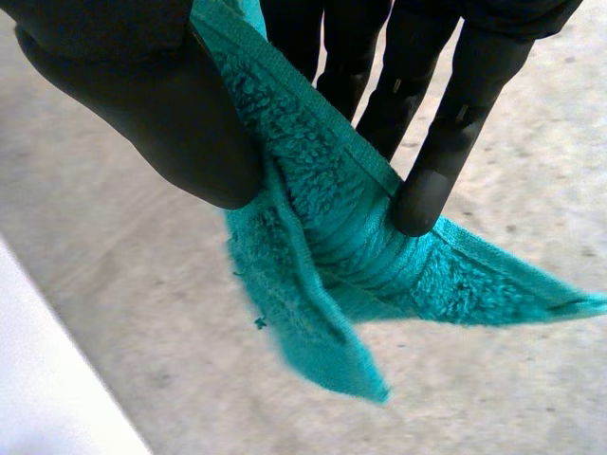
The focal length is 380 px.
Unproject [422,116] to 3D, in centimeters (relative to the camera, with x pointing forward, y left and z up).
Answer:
(55.8, -18.3, 16.2)

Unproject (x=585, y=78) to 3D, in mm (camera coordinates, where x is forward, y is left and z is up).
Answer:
(548, -423, 217)

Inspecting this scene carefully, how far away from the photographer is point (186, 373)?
0.537 meters

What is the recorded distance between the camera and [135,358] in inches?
21.43

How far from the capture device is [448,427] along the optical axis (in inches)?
19.79

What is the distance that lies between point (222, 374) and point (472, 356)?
351 millimetres

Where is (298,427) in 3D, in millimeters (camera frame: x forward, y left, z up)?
(517, 3, -282)

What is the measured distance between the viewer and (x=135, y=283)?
0.558 meters

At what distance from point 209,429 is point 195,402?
4.2cm

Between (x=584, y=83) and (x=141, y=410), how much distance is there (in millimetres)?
806

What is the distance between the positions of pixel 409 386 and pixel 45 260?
0.573m

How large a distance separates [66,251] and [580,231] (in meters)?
0.758

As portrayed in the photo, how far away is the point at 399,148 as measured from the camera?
1.822 feet

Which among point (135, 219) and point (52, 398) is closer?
point (52, 398)

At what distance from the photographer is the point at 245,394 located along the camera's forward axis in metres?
0.527

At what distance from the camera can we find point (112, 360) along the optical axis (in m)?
0.546

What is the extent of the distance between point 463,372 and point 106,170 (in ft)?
1.988

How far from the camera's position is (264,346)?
1.750 feet

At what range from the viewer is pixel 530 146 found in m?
0.541
